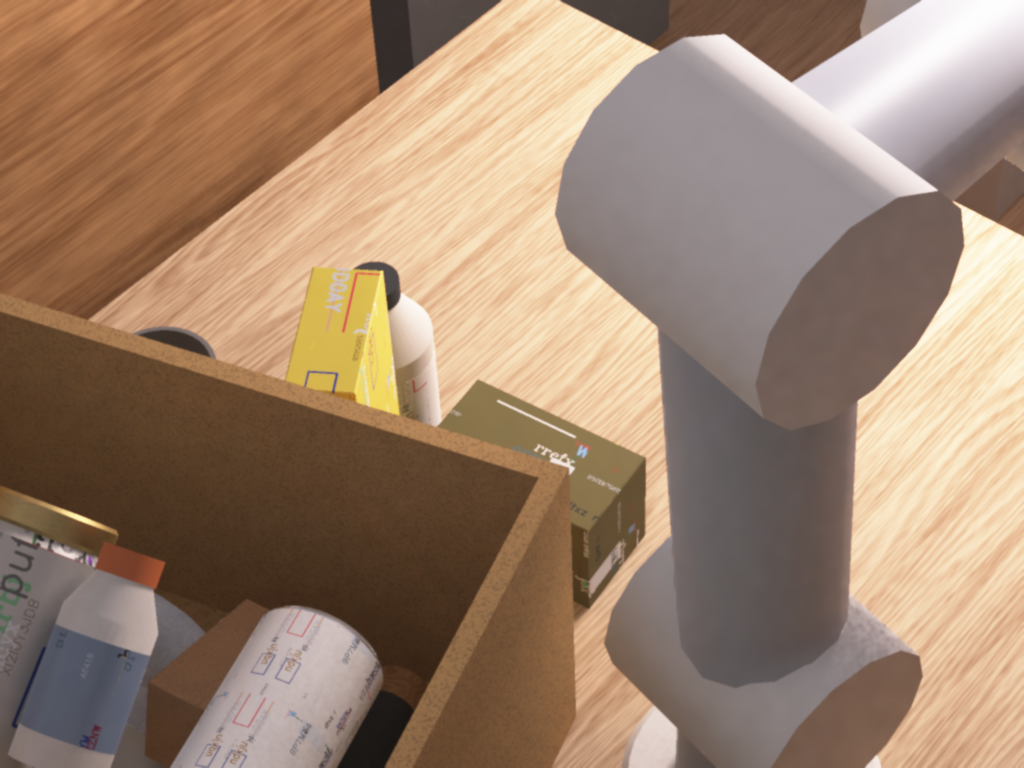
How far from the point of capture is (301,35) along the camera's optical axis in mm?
1793

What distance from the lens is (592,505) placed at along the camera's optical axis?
1240 millimetres

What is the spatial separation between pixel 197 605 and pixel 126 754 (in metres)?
0.181

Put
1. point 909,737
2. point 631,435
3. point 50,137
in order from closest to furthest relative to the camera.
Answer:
point 909,737, point 631,435, point 50,137

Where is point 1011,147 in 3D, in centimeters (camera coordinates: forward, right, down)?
(100.1, 22.6, -10.7)

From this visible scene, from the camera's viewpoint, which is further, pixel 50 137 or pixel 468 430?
pixel 50 137

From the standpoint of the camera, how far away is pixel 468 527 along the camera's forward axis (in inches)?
44.23

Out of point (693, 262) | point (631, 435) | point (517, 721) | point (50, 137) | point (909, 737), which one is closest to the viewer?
point (693, 262)

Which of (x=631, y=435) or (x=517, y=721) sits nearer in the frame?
(x=517, y=721)

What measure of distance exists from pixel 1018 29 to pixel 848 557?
0.250 meters

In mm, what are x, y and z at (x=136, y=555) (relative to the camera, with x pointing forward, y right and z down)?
(1023, -174, 79)

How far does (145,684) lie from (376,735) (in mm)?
128

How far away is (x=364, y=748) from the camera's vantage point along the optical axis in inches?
46.09

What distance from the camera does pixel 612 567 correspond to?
4.230ft

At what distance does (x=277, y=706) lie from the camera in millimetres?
1002

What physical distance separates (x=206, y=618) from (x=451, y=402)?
8.48 inches

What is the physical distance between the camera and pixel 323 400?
1106mm

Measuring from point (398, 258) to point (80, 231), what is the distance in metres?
0.336

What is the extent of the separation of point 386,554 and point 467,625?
0.554 feet

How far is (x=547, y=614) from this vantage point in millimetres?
1112

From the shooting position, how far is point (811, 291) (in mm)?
779

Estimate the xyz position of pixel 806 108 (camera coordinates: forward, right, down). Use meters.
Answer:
(0.819, 0.109, -0.102)

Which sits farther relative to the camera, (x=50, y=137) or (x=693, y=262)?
(x=50, y=137)
